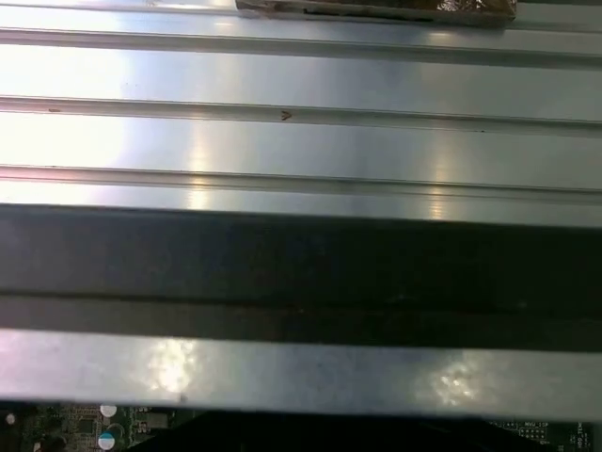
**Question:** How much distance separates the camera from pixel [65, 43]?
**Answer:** 21.4 cm

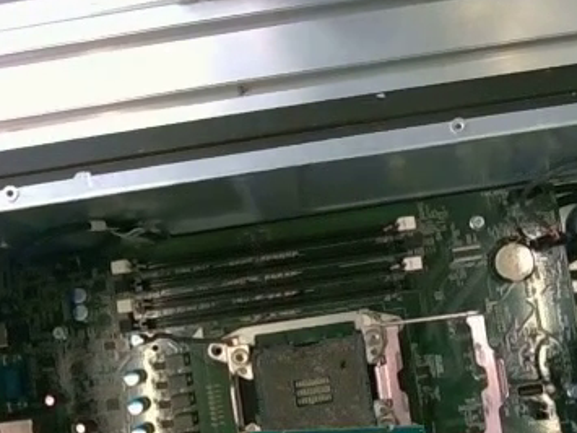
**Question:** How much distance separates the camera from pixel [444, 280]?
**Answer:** 33.7 cm

